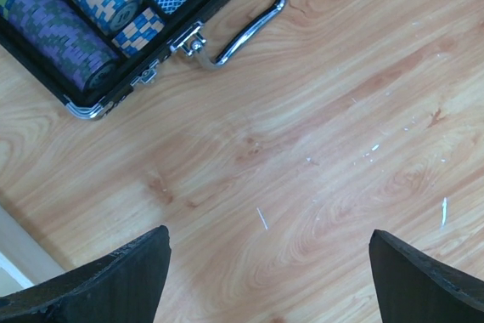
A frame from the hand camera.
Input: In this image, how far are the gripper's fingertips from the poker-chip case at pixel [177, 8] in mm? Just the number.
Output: 225
